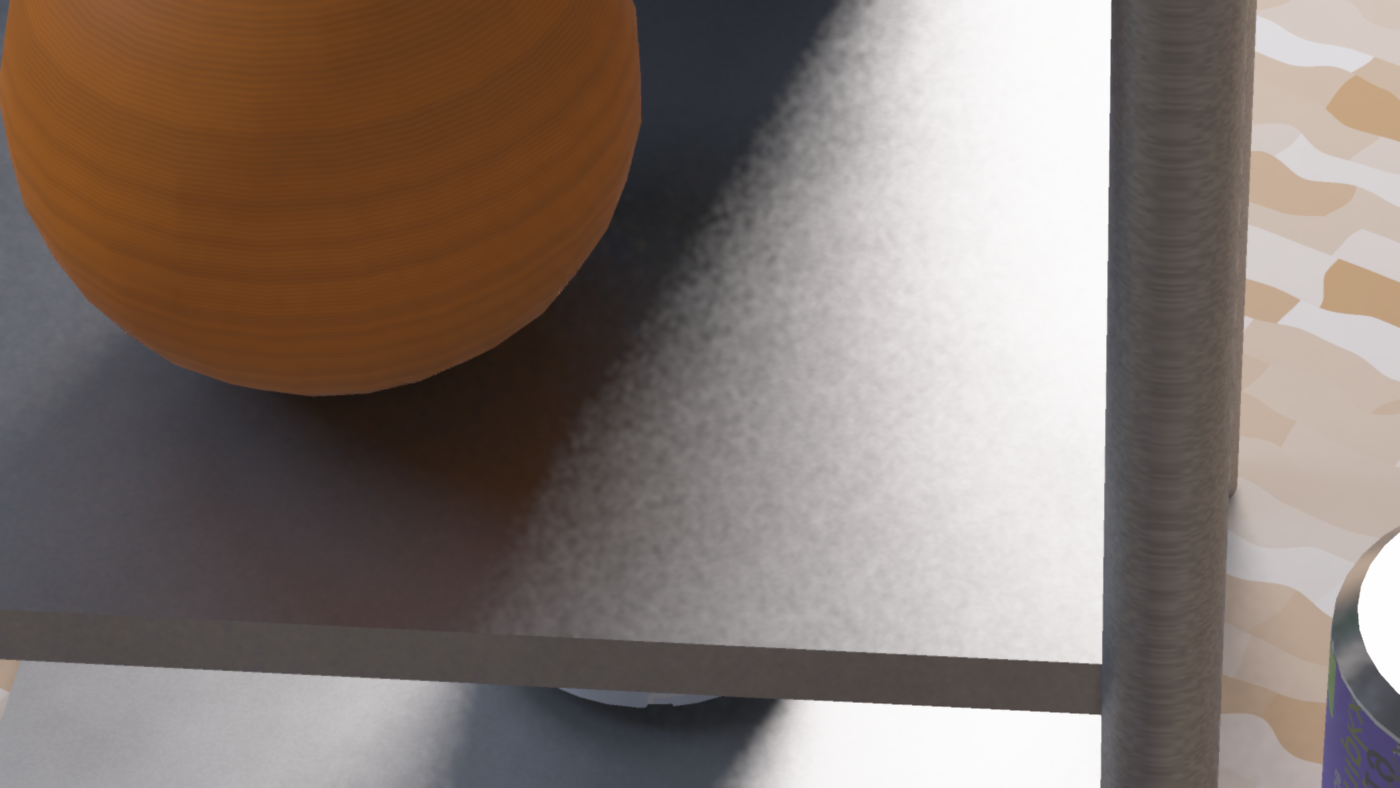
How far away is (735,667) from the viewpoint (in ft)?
1.811

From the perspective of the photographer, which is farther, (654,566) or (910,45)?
(910,45)

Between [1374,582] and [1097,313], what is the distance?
15.0 centimetres

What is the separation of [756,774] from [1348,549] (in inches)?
5.37

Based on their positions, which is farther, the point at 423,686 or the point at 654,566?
the point at 423,686

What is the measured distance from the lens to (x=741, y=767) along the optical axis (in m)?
0.857

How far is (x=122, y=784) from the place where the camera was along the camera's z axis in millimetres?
862

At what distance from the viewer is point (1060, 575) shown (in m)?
0.556

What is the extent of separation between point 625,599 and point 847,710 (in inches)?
12.40

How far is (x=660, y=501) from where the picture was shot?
56.9cm

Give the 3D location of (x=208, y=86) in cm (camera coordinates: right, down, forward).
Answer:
(-5.9, -3.7, 53.7)

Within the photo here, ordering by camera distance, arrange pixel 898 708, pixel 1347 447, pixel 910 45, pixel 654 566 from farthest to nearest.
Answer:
1. pixel 1347 447
2. pixel 898 708
3. pixel 910 45
4. pixel 654 566

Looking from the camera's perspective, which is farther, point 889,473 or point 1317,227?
point 1317,227

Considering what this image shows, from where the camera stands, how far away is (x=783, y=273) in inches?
23.67

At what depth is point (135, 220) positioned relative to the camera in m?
0.546

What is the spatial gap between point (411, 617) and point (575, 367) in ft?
0.163

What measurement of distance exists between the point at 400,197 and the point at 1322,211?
0.477 meters

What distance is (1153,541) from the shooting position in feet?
1.704

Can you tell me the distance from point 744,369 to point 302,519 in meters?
0.062

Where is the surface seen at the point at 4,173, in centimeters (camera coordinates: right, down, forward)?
(-9.7, -3.1, 62.6)

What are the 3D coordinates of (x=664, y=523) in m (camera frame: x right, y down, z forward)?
(-0.004, 0.016, 0.566)

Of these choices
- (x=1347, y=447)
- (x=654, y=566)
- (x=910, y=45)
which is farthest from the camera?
(x=1347, y=447)

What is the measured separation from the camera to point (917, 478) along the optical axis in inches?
22.44
